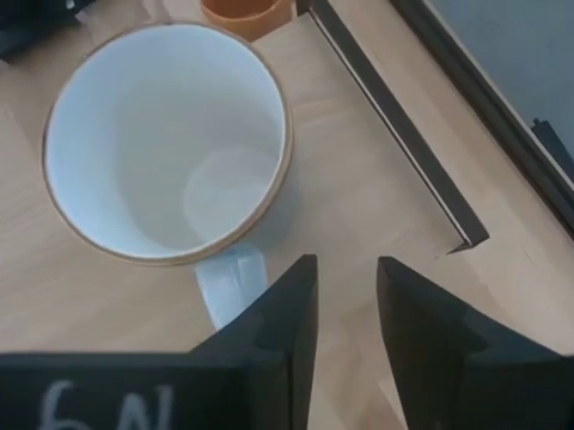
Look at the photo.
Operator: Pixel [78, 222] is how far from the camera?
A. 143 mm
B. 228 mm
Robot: A
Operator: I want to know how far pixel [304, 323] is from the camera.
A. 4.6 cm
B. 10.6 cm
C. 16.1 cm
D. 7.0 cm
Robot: D
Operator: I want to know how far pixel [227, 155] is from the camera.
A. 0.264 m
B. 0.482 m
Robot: A
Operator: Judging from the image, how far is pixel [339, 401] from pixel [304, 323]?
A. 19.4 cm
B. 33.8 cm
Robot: B
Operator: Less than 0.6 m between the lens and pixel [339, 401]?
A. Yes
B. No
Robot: A
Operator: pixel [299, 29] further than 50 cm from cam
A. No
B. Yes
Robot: A
